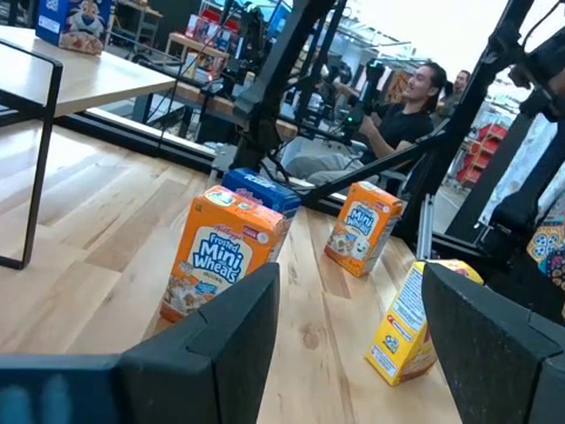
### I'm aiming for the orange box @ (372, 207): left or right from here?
Right.

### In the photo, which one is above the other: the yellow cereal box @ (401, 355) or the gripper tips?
The gripper tips.

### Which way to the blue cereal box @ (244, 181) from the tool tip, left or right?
Left.

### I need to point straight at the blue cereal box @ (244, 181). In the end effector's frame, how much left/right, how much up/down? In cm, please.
8.9 centimeters to the left and 4.4 centimeters down.

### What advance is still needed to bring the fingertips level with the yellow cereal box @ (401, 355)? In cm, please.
20.5 centimeters.

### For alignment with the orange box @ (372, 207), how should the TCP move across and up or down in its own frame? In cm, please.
6.2 centimeters to the right and 12.3 centimeters down.

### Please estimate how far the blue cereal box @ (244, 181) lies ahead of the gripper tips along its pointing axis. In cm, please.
27.5 centimeters.

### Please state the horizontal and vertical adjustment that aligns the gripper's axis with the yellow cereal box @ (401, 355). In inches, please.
2.7 inches to the right and 7.8 inches down.

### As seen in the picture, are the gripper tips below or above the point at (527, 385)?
Above.

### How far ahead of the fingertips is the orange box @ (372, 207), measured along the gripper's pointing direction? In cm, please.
42.7 centimeters.

